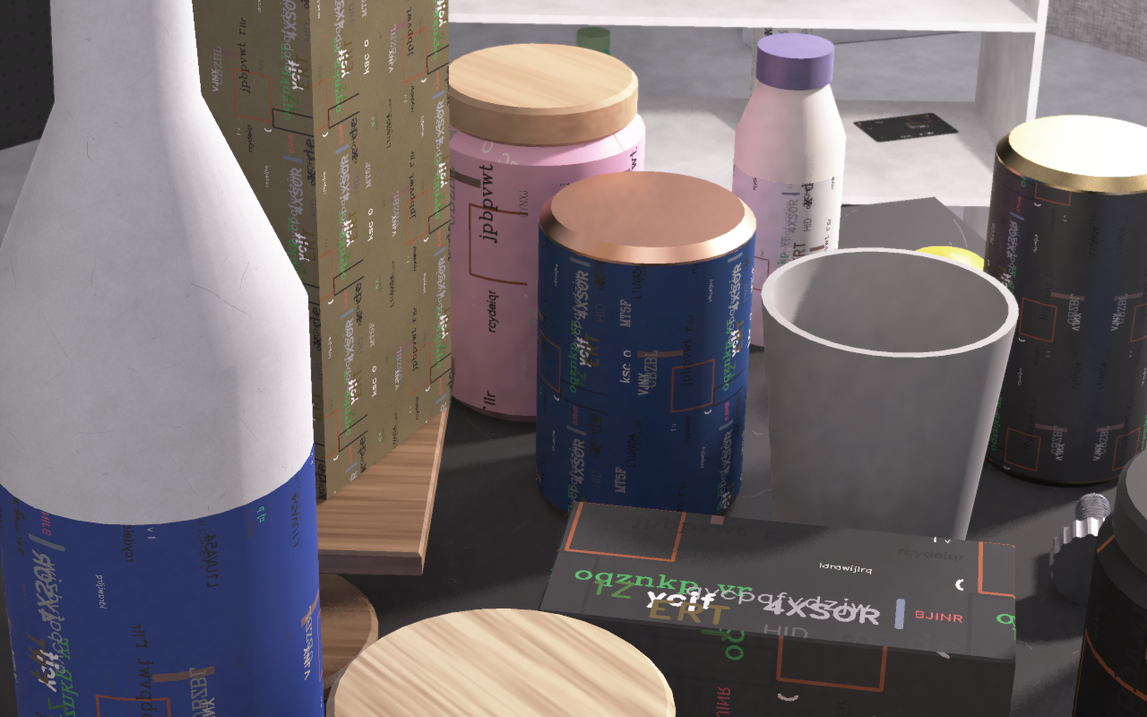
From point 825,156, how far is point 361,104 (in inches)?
12.12

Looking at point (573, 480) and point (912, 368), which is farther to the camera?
point (573, 480)

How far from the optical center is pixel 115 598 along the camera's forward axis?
529 millimetres

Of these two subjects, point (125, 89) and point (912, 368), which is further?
point (912, 368)

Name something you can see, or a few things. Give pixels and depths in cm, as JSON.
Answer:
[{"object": "cup", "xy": [882, 406], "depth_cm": 69.5}]

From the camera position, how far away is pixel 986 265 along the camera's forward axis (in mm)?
835

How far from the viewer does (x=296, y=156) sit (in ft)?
2.073

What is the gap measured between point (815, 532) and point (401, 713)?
180mm

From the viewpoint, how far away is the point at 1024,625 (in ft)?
2.502

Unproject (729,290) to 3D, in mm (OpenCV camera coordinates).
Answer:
(52, -23, 775)

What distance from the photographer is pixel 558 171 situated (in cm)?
83.0

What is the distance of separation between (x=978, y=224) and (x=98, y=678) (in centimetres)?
177.9

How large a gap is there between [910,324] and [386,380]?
0.180 metres

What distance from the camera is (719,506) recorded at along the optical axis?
2.668 ft

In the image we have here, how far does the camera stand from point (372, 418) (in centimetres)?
69.0

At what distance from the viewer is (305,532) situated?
0.553m

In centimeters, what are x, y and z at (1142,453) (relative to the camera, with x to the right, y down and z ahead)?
(15.4, 2.6, 62.8)

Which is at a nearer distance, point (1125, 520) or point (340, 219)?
point (1125, 520)
